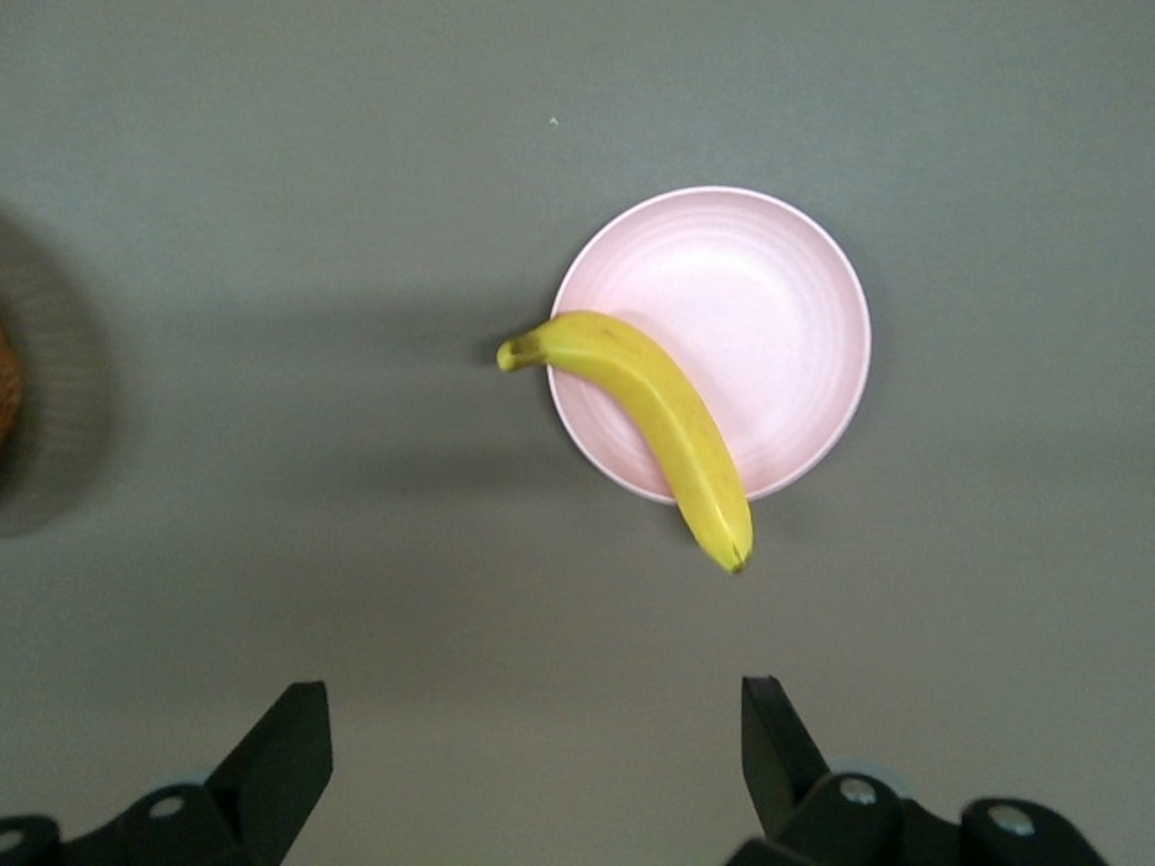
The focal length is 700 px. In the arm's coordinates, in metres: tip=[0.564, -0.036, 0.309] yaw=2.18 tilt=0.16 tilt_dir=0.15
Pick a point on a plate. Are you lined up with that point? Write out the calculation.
Plate: pixel (724, 271)
Spot straight below the gripper: (591, 412)
Offset right in the picture ≈ 0.082 m
Offset up in the picture ≈ 0.088 m
Picture right, in the arm's axes = (cos(yaw), sin(yaw)) = (cos(2.18), sin(2.18)) = (-0.572, 0.820)
Picture up, in the arm's axes = (-sin(yaw), cos(yaw)) = (-0.820, -0.572)
Move = offset right · picture right + offset up · picture up = 0.082 · (-0.572, 0.820) + 0.088 · (-0.820, -0.572) = (-0.119, 0.017) m
New position = tip + move = (0.564, -0.036) + (-0.119, 0.017) = (0.445, -0.019) m
Length of the move = √((-0.119)² + 0.017²) = 0.120 m
Lined up (within 0.02 m)? 0.120 ≥ 0.02, so no
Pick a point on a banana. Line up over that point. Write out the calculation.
Banana: pixel (596, 347)
Spot straight below the gripper: (591, 412)
Offset right in the picture ≈ 0.005 m
Offset up in the picture ≈ 0.045 m
Picture right, in the arm's axes = (cos(yaw), sin(yaw)) = (cos(2.18), sin(2.18)) = (-0.572, 0.820)
Picture up, in the arm's axes = (-sin(yaw), cos(yaw)) = (-0.820, -0.572)
Move = offset right · picture right + offset up · picture up = 0.005 · (-0.572, 0.820) + 0.045 · (-0.820, -0.572) = (-0.040, -0.022) m
New position = tip + move = (0.564, -0.036) + (-0.040, -0.022) = (0.524, -0.058) m
Length of the move = √((-0.040)² + (-0.022)²) = 0.046 m
Already lined up (within 0.02 m)? 0.046 ≥ 0.02, so no
